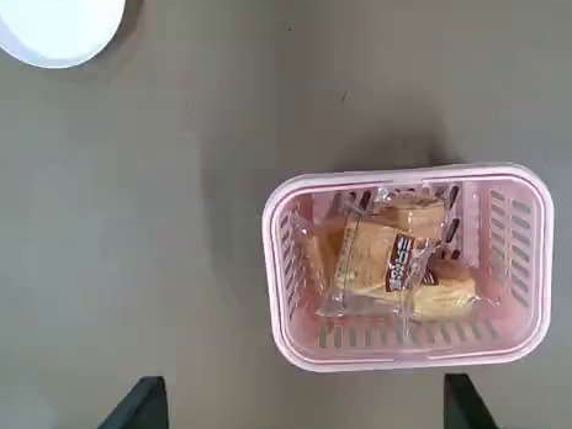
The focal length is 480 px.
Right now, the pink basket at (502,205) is 42.1 cm from the gripper tips.
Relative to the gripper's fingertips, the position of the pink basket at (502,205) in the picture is higher.
